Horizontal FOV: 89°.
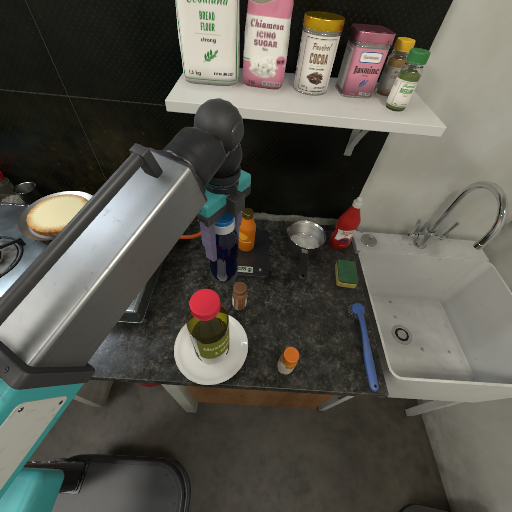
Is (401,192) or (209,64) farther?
(401,192)

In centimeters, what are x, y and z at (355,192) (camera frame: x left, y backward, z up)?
(-37.0, -95.8, 23.6)

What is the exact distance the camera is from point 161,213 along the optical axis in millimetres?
304

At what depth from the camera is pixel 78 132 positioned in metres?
0.82

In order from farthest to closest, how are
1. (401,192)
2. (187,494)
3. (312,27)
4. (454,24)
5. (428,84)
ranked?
1. (187,494)
2. (401,192)
3. (428,84)
4. (454,24)
5. (312,27)

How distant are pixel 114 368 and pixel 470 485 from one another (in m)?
1.56

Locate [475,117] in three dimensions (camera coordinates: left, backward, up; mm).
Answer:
(-635, -747, 401)

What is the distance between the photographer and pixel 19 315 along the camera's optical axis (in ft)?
0.86

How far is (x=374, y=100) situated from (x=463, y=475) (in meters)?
1.61

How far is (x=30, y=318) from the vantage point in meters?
0.26

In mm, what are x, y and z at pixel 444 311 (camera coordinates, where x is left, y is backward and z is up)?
(-915, -1252, -269)

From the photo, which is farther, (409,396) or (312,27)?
(409,396)

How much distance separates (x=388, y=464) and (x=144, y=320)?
1437mm

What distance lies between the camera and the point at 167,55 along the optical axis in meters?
0.66

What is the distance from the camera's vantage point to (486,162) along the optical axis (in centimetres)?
85.3

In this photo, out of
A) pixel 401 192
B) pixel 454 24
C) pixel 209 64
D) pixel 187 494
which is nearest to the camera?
pixel 209 64

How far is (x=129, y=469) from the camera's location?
1.02 m

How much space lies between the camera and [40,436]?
28.1 cm

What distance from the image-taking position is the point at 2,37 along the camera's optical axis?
2.103ft

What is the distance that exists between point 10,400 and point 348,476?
156.6 cm

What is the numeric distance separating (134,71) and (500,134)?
3.526 ft

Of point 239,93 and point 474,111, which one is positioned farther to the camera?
point 474,111

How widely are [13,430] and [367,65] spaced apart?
0.80 m
